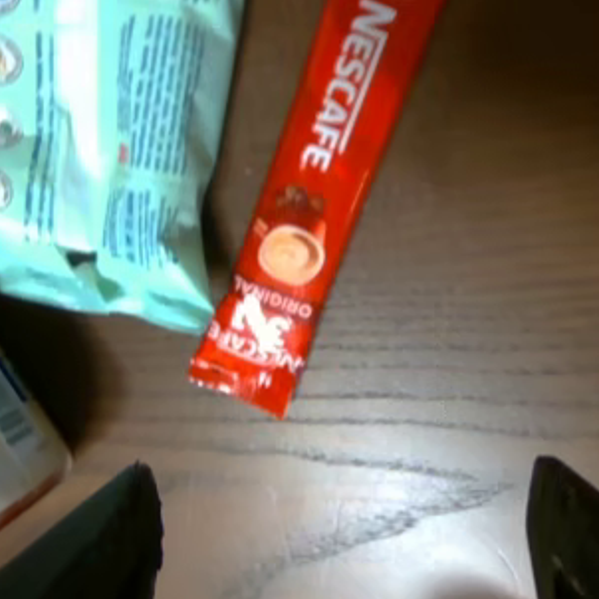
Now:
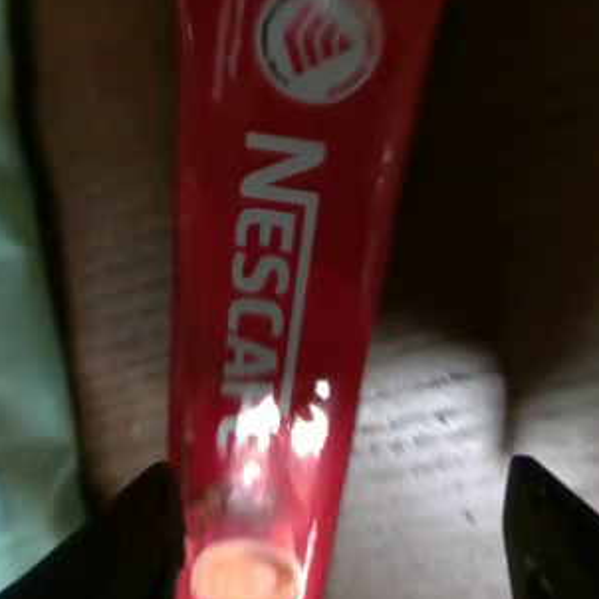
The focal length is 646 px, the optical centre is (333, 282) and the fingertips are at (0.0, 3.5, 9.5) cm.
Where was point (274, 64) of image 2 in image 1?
out of view
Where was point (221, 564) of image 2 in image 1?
[279, 240]
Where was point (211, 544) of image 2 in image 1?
[278, 226]
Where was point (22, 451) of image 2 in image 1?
[199, 139]
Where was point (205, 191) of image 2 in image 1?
[334, 22]
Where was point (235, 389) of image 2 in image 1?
[319, 128]
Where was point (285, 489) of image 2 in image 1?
[328, 201]
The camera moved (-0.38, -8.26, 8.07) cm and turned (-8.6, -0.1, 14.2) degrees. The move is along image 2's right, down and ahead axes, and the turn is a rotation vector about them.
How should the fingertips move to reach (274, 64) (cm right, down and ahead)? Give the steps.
Same point in image 1: out of view, so can't triangulate
Depth ≈ 7.5 cm
Right of the camera = (x - centre x) × depth / focal length = (274 - 333) × 7.5 / 646 = -0.7 cm
Down from the camera = (y - centre y) × depth / focal length = (64 - 282) × 7.5 / 646 = -2.5 cm
From the fingertips = (right, down, depth) - fingertips = (-0.7, -2.5, 7.5) - (0.0, 3.5, 9.5) = (-0.7, -6.0, -2.0) cm
Between the fingers? no
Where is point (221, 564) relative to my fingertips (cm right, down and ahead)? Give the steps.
Same point in image 1: (279, 240)
Lens distortion: small
Without the rotation = (279, 240) rotated by (8.6, 0.1, -14.2) degrees = (258, 157)
Disparity in y = 157 - 564 = -407 px
Pixels from centre = 157 - 282 = -125 px
Depth = (focal length × move down - pixels from centre × move ahead) / disparity = (646 × (-8.26) - (-125) × 8.07) / (-407) = (-5335.96 - (-1008.75)) / (-407) = -4327.21 / (-407) = 10.6 cm
Right of the camera = (x - centre x) × depth / focal length = (221 - 333) × 10.6 / 646 = -1.8 cm
Down from the camera = (y - centre y) × depth / focal length = (564 - 282) × 10.6 / 646 = 4.6 cm
From the fingertips = (right, down, depth) - fingertips = (-1.8, 4.6, 10.6) - (0.0, 3.5, 9.5) = (-1.8, 1.1, 1.1) cm
Between the fingers? maybe
